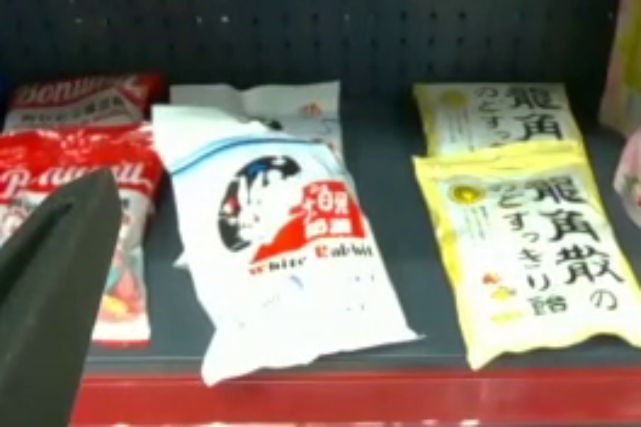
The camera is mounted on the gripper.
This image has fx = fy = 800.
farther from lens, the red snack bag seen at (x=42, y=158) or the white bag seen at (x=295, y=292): The red snack bag.
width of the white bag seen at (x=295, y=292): 0.111 m.
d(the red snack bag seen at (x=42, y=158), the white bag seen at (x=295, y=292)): 0.216 m.
